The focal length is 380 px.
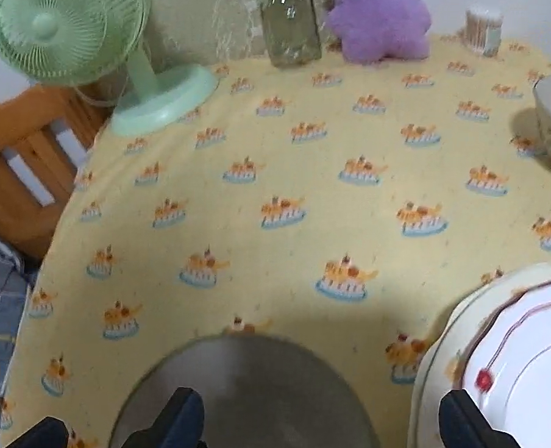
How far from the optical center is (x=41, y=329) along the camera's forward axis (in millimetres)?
307

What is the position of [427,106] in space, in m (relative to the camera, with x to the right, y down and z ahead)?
(0.165, -0.139, 0.387)

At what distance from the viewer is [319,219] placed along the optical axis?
1.013 ft

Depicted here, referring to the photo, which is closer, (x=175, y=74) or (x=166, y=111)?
(x=166, y=111)

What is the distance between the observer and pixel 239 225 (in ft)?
1.07

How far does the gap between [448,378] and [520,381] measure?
0.05 meters

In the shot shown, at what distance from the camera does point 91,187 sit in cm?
43.2

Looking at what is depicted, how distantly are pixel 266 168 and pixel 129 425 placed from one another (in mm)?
269

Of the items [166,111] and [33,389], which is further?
[166,111]

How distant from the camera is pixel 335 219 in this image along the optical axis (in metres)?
0.30

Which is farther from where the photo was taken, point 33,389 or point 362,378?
point 33,389

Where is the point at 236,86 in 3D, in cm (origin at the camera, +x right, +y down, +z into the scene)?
(-5.7, -19.4, 50.5)

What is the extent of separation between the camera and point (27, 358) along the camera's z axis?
0.29 metres

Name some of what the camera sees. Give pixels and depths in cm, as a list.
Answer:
- green fan [80, 37]: 33.8 cm
- table [323, 165]: 35.3 cm
- small cotton-swab tub [485, 28]: 43.3 cm

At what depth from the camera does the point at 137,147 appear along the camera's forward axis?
463 millimetres

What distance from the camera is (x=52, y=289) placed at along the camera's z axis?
13.19 inches

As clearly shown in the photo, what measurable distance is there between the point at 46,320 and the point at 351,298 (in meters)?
0.29

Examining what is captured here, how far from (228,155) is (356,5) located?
0.27 meters
